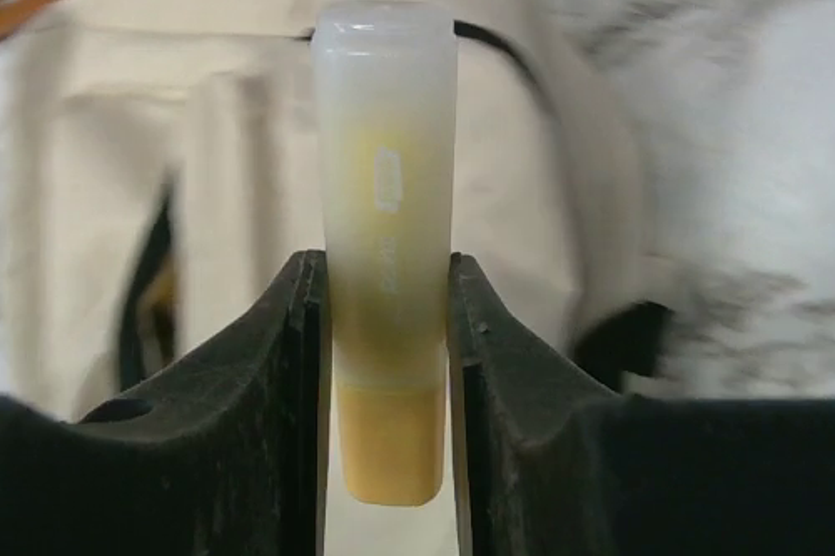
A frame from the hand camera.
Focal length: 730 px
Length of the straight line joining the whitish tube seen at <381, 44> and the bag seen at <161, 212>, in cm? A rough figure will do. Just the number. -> 25
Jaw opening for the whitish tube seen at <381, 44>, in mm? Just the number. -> 22
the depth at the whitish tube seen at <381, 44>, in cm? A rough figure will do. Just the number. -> 11
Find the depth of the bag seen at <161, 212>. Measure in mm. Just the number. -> 332
